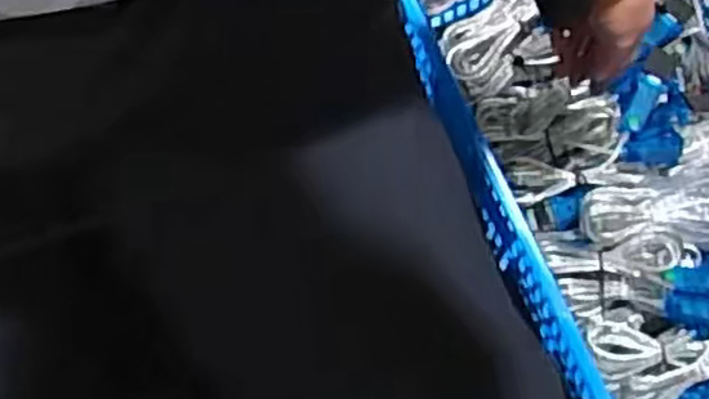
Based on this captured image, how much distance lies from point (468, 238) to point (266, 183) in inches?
4.99

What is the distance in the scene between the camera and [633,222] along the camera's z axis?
0.860 meters

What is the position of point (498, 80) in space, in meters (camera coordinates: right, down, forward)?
(0.149, -0.124, 0.921)

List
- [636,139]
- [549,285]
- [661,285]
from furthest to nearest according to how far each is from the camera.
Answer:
[636,139]
[661,285]
[549,285]

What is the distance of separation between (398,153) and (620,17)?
10.43 inches

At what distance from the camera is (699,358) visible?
0.791 meters

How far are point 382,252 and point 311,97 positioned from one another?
10.1cm

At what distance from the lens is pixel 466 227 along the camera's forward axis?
1.684 feet

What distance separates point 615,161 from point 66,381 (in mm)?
580

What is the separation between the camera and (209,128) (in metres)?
0.555

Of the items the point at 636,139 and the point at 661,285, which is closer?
the point at 661,285

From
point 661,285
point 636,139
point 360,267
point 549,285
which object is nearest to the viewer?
point 360,267

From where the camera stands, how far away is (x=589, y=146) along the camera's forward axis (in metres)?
0.913

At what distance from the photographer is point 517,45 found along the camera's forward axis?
3.011 ft

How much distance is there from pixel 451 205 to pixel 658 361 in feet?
1.390

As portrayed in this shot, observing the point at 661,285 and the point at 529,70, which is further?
the point at 529,70

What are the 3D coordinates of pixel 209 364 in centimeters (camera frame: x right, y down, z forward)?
(-8.8, 10.0, 56.5)

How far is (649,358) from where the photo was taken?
836 mm

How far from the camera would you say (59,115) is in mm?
408

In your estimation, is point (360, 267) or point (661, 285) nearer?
point (360, 267)

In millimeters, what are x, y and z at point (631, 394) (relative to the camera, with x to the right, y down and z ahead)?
(240, 168, 787)

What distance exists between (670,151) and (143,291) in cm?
58.4

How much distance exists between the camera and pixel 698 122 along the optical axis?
3.128ft
